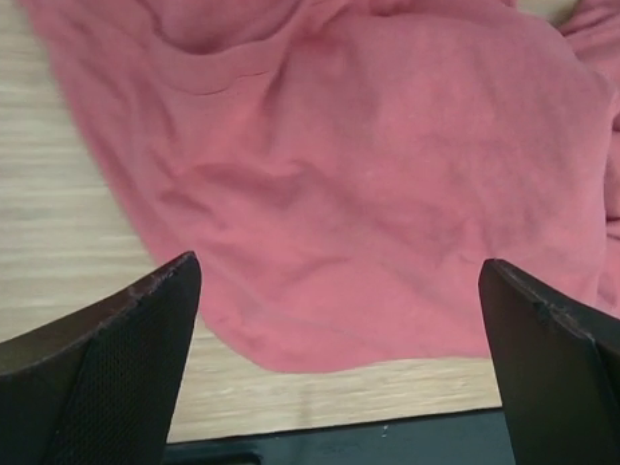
the point at column 46, row 255 depth (from camera): 11.5 inches.
the point at column 72, row 165 z-depth: 10.9 inches.
the point at column 192, row 201 camera distance: 11.3 inches.
more distant of the point at column 589, row 162 / the point at column 414, row 404: The point at column 414, row 404.
range to the point at column 522, row 137: 8.9 inches.
depth at the point at column 296, row 361: 13.2 inches.
